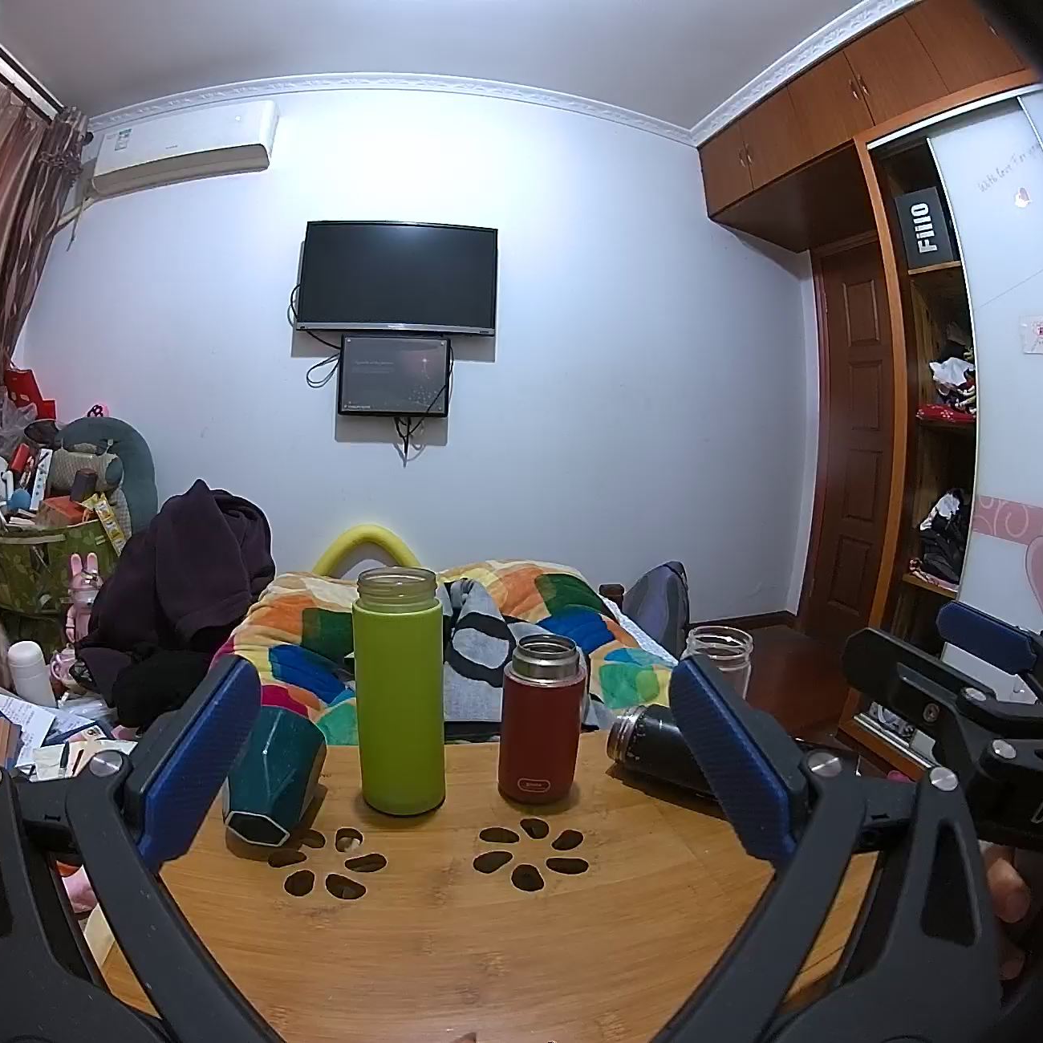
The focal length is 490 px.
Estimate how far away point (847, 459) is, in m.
1.89
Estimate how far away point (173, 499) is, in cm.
97.1
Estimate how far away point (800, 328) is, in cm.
207.3
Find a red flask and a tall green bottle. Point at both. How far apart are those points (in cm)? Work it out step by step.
Red flask: at (544, 689), depth: about 32.3 cm
Tall green bottle: at (396, 610), depth: about 30.7 cm
Difference across the image: about 11.5 cm
Depth difference = 32.3 - 30.7 = 1.6 cm
Total distance = sqrt(difference across the image^2 + depth difference^2) = sqrt(11.5^2 + 1.6^2) = 11.6 cm
